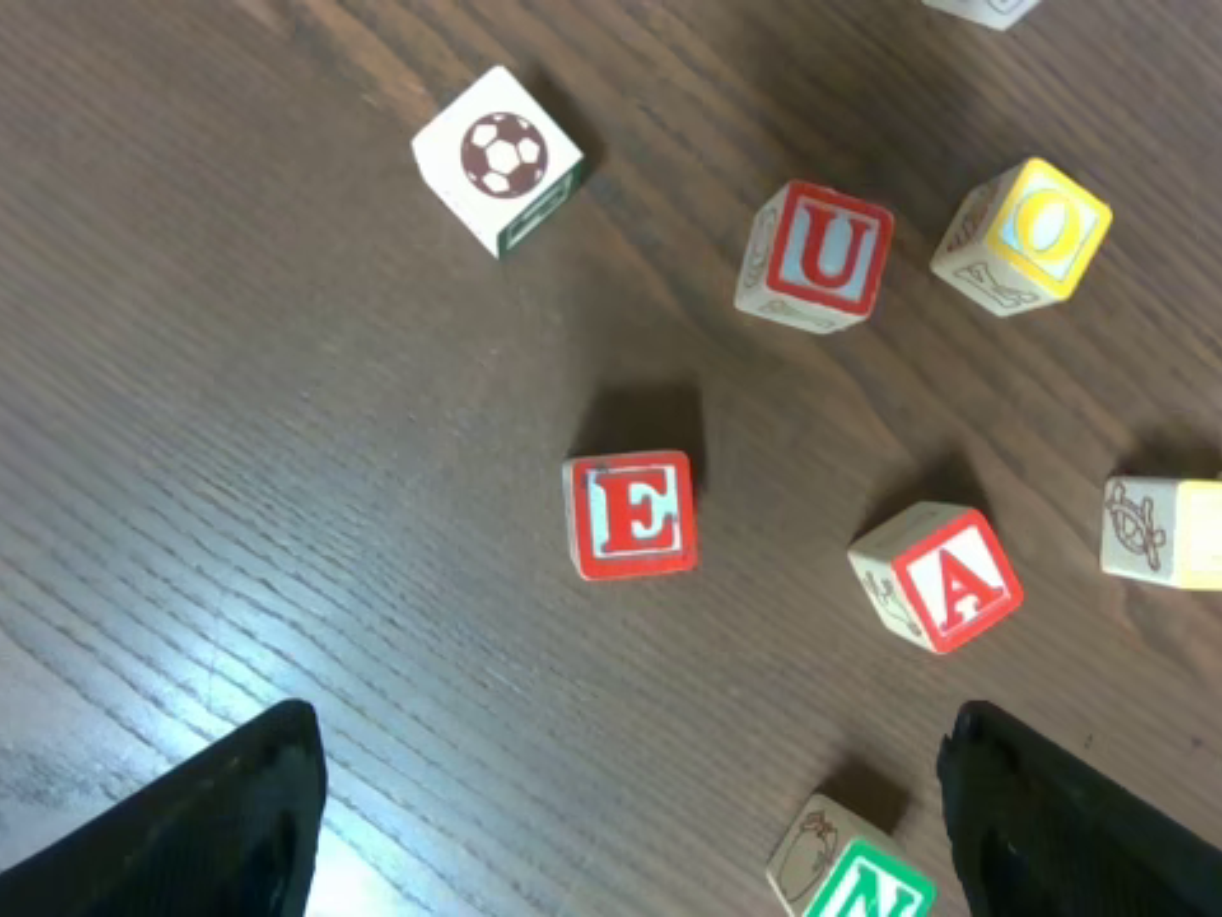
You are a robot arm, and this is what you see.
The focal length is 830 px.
**Question:** If you nudge a selection box from the red-lettered cube seen at 630,492 to the yellow cube seen at 1024,233 on this image using arrow keys, do you press left or right?
**Answer:** Right.

**Question:** Would pulling the yellow cube seen at 1024,233 toward the red-lettered cube seen at 630,492 mean dragging it to the right in the image?
**Answer:** No.

